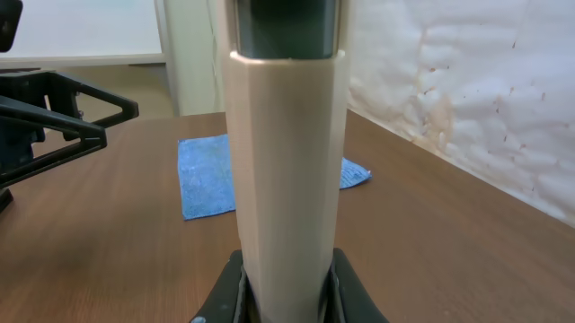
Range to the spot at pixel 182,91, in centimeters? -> 136.0
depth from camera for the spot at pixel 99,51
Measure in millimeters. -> 1179
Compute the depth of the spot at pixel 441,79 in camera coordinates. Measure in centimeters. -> 55.7
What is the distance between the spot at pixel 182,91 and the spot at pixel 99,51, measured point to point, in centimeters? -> 35.2
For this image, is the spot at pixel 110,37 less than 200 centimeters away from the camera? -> Yes
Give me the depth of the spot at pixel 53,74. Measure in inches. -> 10.5
